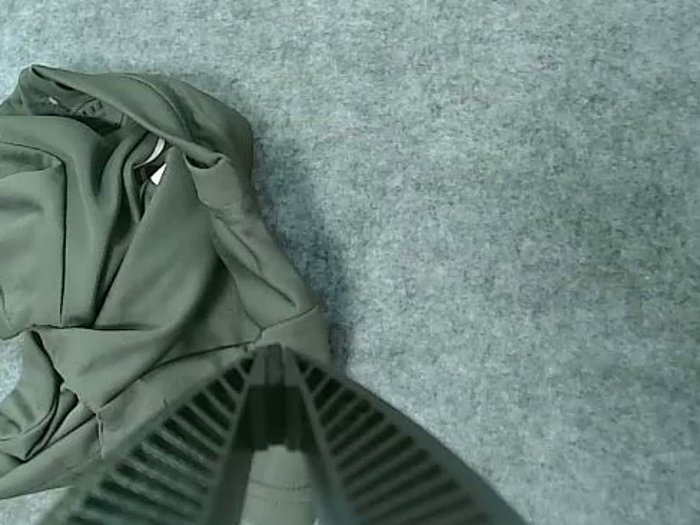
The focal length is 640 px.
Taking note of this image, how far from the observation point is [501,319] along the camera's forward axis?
0.30m

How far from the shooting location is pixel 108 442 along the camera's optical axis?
0.953 ft

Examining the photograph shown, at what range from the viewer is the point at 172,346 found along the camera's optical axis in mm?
292

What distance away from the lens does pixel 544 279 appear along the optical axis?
29.6 cm

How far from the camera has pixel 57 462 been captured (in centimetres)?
29.4

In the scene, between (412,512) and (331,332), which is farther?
(331,332)

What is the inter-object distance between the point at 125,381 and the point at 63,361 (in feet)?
0.10

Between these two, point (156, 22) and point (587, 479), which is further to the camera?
point (156, 22)

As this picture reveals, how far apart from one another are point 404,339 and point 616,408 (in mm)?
95

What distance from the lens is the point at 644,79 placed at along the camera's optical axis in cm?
30.3

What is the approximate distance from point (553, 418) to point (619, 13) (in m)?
0.19

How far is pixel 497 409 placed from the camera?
0.957 ft

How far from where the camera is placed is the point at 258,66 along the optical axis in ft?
1.07

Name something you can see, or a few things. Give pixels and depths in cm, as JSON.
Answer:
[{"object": "crumpled dark olive-green shirt", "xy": [109, 266], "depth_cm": 28.5}]

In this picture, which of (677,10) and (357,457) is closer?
(357,457)

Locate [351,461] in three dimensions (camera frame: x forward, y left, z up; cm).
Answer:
(9.9, 0.0, -3.0)

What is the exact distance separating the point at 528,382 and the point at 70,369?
0.672 feet

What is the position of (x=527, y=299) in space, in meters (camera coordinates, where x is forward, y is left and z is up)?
(0.296, -0.080, -0.017)
